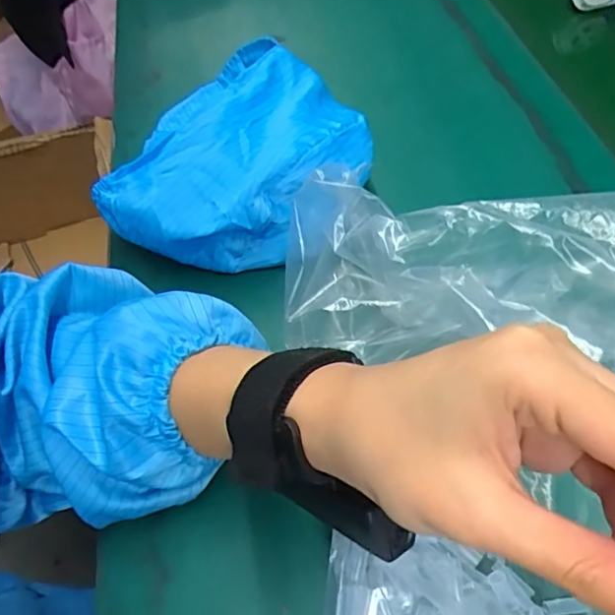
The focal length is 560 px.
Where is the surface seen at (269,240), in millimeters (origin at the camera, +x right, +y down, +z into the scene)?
(-26, -46, 381)

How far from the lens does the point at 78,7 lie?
3.014ft

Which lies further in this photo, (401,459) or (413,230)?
(413,230)

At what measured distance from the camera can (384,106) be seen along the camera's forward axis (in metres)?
0.747

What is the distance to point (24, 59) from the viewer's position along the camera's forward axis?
103.0 centimetres

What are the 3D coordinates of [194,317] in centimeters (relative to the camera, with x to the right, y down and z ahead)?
(-5.3, 0.5, 26.4)

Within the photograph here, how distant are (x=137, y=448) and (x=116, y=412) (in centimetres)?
2.2

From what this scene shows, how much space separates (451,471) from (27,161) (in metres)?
0.702

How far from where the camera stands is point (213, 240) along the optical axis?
1.219 feet

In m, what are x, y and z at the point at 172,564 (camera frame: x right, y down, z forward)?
(-0.068, 0.130, 0.284)

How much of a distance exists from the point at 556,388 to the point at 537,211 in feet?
0.472

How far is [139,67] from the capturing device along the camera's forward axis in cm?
58.1

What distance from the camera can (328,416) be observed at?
190 millimetres

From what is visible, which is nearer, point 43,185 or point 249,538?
point 249,538

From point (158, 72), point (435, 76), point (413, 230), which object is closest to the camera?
point (413, 230)

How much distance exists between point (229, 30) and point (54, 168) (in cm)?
28.4

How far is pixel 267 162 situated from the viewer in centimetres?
36.0

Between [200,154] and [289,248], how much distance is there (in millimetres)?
87

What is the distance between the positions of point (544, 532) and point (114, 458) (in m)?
0.169

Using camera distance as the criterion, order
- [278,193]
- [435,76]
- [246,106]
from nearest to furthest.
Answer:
[278,193], [246,106], [435,76]

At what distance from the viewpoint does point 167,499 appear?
269 millimetres

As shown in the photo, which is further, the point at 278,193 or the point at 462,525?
the point at 278,193

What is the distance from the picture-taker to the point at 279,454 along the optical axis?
0.659ft
